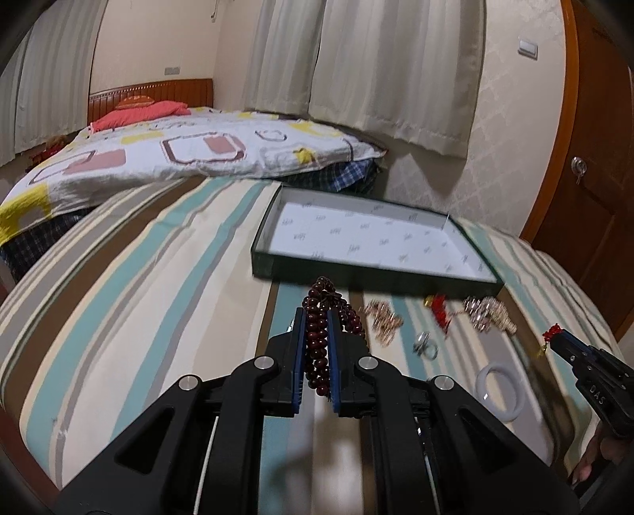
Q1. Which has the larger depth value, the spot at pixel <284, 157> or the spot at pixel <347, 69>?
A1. That's the spot at pixel <347, 69>.

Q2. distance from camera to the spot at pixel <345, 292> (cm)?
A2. About 26.1 cm.

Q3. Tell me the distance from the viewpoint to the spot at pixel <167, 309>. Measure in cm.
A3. 19.7 cm, roughly.

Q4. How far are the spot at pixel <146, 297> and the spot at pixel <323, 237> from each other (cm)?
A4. Around 24.4 cm.

